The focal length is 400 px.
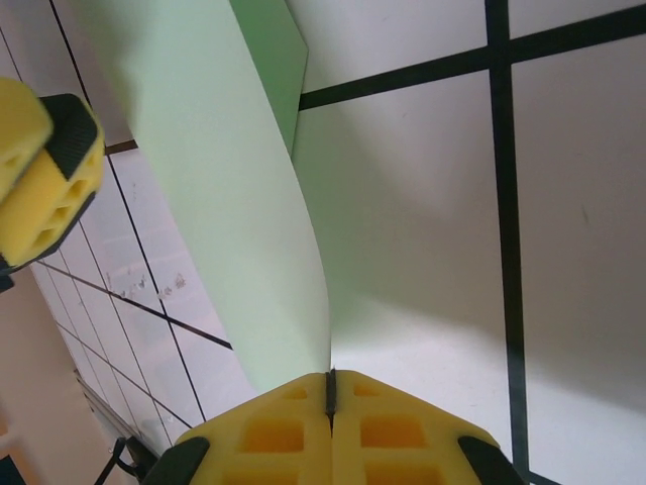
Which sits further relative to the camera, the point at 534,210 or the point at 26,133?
the point at 26,133

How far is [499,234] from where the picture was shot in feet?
0.274

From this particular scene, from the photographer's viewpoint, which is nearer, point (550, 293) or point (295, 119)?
point (550, 293)

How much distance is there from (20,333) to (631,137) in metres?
0.681

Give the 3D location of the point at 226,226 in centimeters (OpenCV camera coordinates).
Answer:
(-3.6, -0.7, 14.9)

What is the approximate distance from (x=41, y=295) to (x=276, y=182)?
57.3cm

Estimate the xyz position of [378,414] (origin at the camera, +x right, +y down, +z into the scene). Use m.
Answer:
(0.010, 0.030, 0.070)

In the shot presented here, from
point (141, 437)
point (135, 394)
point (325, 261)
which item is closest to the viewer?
point (325, 261)

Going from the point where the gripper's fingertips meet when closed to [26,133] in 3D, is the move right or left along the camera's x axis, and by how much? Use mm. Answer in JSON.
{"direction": "left", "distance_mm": 80}

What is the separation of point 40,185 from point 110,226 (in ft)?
0.407

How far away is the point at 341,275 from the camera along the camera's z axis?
12.1 cm

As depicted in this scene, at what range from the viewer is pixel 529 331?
0.286 feet

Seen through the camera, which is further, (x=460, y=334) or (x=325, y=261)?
(x=325, y=261)

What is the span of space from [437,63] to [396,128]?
0.64 inches

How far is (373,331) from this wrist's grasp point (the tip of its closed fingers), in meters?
0.032

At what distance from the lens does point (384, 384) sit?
0.082 meters

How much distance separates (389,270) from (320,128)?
1.65 inches

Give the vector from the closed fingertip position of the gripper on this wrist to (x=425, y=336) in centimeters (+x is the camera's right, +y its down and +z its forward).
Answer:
(2.6, -1.0, 1.5)

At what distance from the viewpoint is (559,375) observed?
8.6 centimetres

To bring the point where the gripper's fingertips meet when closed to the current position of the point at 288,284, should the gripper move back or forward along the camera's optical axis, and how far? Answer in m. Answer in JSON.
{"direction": "forward", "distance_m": 0.043}

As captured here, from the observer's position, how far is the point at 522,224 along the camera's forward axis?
80 millimetres

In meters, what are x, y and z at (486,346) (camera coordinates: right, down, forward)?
(0.040, 0.024, 0.096)

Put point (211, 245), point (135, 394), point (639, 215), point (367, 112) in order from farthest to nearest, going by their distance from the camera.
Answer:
point (135, 394) → point (211, 245) → point (367, 112) → point (639, 215)

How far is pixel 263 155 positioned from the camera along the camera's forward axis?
0.118 m

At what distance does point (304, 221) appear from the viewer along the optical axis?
118mm

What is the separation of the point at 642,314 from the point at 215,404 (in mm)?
223

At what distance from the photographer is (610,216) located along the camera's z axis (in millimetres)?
69
